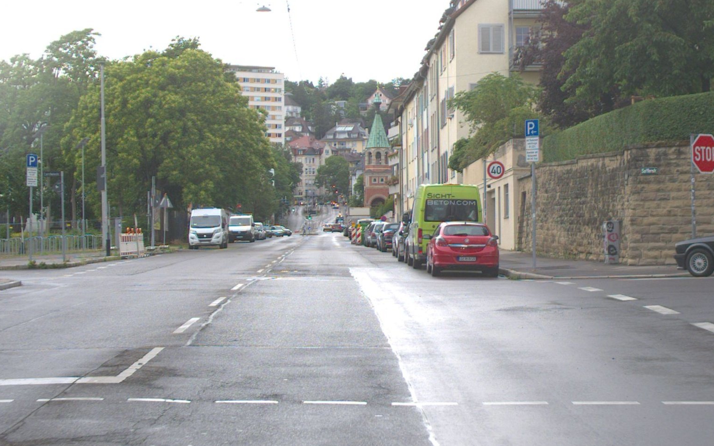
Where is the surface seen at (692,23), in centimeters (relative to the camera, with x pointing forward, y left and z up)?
(4164, -877, 517)

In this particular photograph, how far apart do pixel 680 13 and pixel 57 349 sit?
26.5 meters

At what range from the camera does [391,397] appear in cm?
1338

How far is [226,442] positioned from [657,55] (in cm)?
3221

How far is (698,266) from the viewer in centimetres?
3290

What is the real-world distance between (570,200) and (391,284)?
19.7 meters

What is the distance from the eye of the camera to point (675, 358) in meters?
16.6

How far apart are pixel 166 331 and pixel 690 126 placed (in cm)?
2187

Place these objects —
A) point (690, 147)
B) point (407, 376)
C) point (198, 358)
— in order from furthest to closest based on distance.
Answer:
point (690, 147)
point (198, 358)
point (407, 376)

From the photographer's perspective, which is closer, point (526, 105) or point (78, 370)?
point (78, 370)

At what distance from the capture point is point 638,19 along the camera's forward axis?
136ft

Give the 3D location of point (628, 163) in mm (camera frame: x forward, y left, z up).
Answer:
(43103, -7331, 1601)

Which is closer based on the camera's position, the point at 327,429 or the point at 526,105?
the point at 327,429

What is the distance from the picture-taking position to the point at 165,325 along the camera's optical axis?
2150 centimetres

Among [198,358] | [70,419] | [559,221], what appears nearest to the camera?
[70,419]

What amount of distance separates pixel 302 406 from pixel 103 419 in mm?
1688

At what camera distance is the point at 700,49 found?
4107 centimetres

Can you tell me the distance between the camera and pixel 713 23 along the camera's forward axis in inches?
1644

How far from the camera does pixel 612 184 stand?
45.2 meters

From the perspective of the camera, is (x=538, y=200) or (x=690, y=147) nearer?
(x=690, y=147)

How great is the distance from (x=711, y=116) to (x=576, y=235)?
40.9 feet

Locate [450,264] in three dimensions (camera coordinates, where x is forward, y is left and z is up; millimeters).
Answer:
(39977, -2354, -1027)

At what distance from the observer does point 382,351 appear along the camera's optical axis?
17.4 meters
